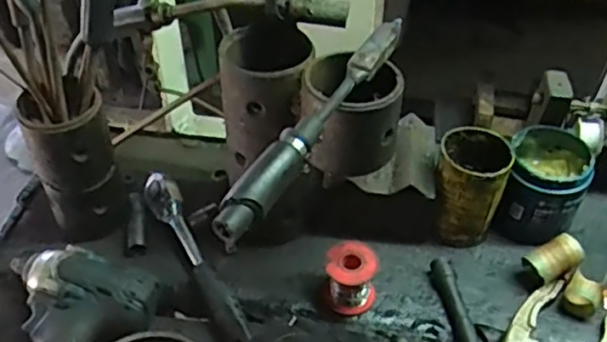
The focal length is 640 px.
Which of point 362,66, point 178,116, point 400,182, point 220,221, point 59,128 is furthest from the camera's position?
point 178,116

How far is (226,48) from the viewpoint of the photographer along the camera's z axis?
61.6 centimetres

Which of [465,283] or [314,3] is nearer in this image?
[314,3]

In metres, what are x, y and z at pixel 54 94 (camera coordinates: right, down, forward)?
(-0.239, -0.073, 0.617)

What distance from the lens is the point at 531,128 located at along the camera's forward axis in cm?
72.5

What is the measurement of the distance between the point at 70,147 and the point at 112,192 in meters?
0.141

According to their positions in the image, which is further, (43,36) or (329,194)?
(329,194)

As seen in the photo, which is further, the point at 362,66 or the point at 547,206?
the point at 547,206

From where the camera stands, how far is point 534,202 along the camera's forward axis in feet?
2.273

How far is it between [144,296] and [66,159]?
15.7 cm

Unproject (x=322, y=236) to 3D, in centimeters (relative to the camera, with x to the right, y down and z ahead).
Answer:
(2.2, 7.5, 74.1)

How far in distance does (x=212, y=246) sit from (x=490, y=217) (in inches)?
12.12

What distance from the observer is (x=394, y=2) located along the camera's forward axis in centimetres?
246.7

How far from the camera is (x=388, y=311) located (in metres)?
0.664

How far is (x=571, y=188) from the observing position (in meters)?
0.675

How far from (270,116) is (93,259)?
23.2 cm

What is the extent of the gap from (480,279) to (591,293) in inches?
4.30

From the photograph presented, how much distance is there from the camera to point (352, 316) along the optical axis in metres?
0.664

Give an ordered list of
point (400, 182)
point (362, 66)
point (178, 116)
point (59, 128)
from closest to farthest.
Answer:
point (362, 66) < point (59, 128) < point (400, 182) < point (178, 116)

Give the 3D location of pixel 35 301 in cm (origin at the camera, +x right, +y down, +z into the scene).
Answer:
(-25.9, 12.6, 62.2)

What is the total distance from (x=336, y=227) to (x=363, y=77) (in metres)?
0.231

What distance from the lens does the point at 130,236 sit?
0.718 m

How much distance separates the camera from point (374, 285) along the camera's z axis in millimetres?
681
